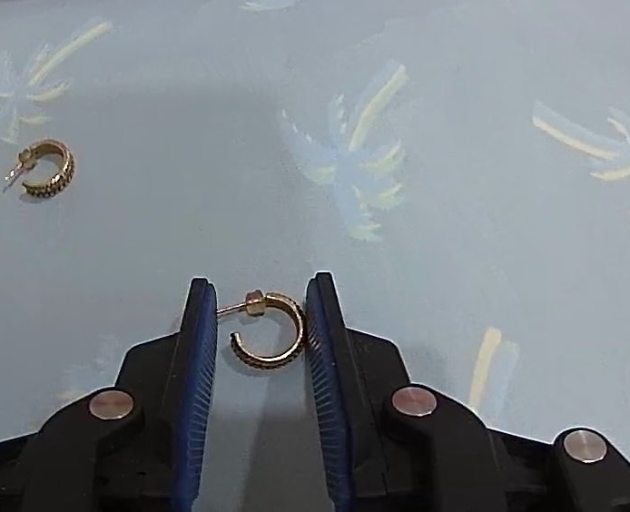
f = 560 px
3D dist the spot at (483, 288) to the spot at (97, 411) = 0.091 metres
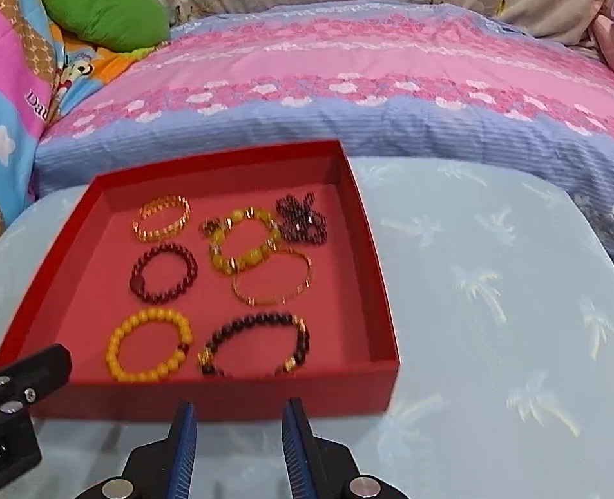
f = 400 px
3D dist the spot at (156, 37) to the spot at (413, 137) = 0.753 metres
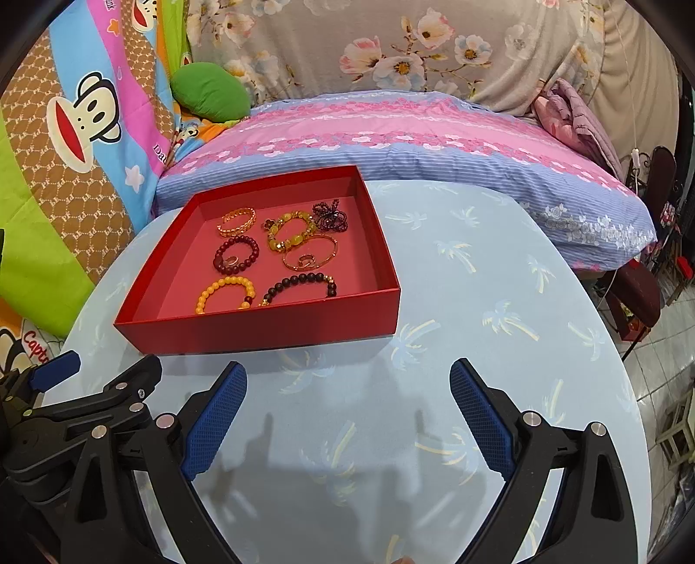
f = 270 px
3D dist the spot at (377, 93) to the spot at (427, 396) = 1.154 metres
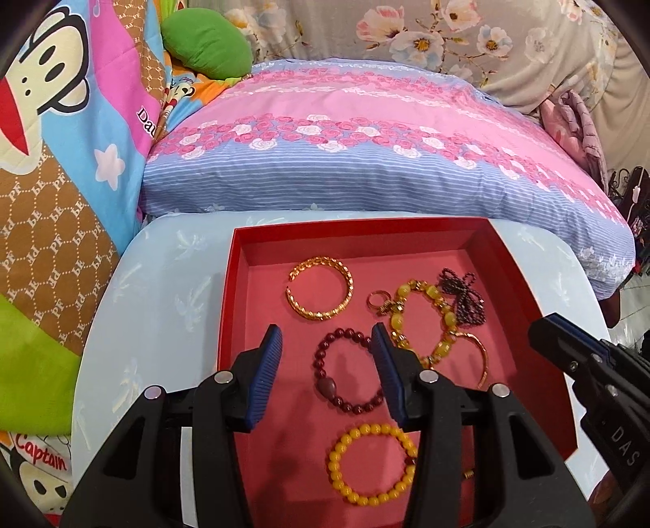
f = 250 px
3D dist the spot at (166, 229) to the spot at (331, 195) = 0.212 metres
